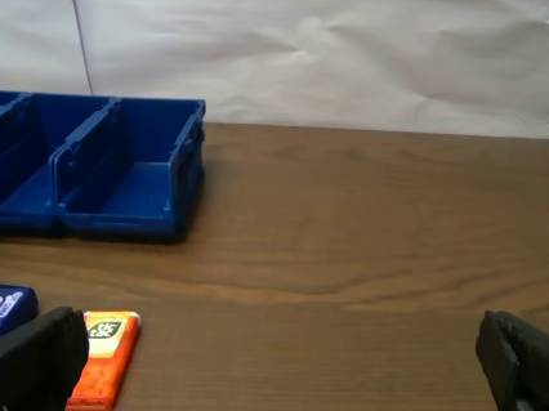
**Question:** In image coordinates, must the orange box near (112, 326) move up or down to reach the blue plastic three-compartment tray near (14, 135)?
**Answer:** up

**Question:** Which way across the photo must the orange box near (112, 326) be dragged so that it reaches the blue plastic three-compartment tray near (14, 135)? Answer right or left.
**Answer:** left

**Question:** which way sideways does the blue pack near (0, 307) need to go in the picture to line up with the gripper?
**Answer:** right

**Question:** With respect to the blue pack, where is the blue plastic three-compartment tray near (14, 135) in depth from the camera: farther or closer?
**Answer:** farther

